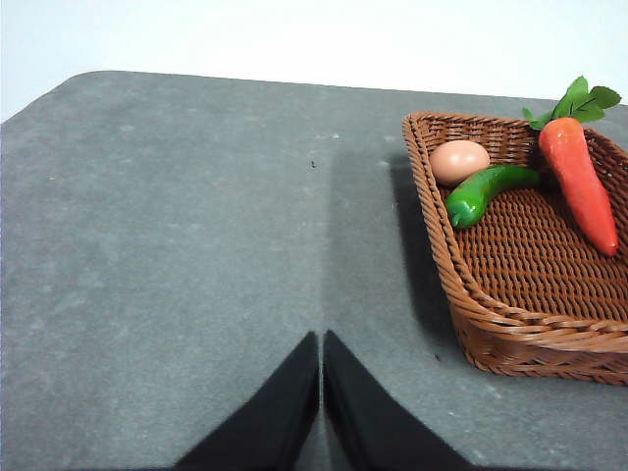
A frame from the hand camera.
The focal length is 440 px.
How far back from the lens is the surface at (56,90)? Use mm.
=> around 586 mm
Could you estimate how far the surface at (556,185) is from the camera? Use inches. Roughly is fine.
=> around 17 in
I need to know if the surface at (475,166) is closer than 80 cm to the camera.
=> yes
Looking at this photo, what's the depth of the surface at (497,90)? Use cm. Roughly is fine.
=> around 71 cm
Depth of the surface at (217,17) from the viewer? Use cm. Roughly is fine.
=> around 64 cm
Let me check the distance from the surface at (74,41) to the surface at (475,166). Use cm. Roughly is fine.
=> around 59 cm
